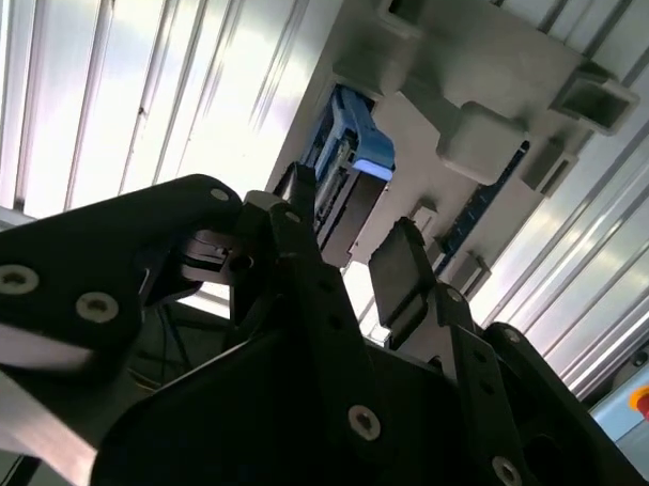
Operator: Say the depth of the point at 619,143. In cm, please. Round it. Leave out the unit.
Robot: 34
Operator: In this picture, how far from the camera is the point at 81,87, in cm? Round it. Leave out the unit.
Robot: 31
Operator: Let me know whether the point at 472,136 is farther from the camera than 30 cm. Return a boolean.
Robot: False
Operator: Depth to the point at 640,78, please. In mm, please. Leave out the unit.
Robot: 311
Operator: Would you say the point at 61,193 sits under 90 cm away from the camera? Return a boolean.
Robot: True
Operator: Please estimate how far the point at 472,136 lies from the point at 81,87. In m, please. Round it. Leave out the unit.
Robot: 0.28
